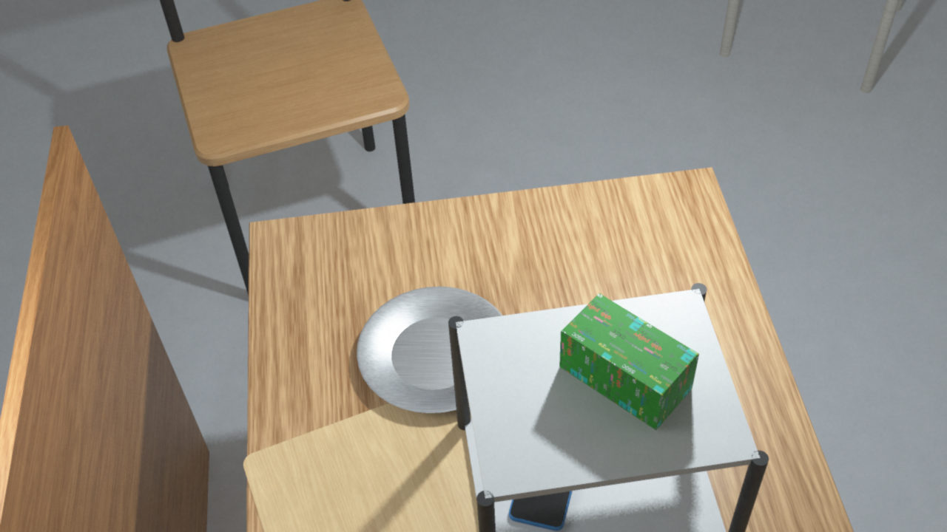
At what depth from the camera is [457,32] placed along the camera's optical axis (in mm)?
3069

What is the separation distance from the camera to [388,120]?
2.19 meters

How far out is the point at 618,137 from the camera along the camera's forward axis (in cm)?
276.5

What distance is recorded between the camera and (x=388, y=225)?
1693mm

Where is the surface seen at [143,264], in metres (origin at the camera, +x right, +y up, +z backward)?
(-0.773, 0.004, -2.549)

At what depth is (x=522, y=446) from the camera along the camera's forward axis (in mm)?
1168

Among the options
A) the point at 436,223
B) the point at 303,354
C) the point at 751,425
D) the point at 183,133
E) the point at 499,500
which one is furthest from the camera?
the point at 183,133

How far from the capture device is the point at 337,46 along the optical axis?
2313 mm

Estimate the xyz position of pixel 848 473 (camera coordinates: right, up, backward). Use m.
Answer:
(0.734, -0.405, -2.124)

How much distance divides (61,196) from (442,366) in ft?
1.85

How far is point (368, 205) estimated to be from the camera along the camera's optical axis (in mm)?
2645

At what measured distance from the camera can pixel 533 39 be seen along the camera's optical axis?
119.53 inches

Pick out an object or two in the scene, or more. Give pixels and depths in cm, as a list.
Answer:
- plate (416, 346): 153.3 cm

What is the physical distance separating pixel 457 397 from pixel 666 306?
296mm

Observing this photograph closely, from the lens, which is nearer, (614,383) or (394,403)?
(614,383)

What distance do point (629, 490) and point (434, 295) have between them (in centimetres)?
40.7

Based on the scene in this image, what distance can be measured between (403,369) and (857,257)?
4.534 feet

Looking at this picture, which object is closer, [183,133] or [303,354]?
[303,354]
